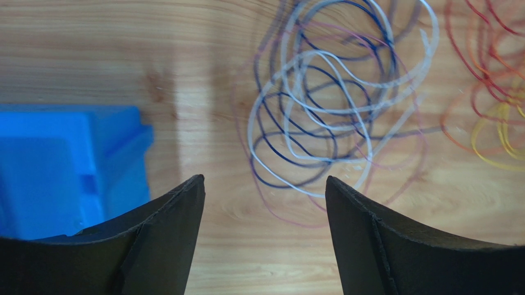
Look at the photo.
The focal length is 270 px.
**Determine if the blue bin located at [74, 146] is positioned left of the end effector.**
Yes.

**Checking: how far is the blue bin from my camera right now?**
Approx. 0.125 m.

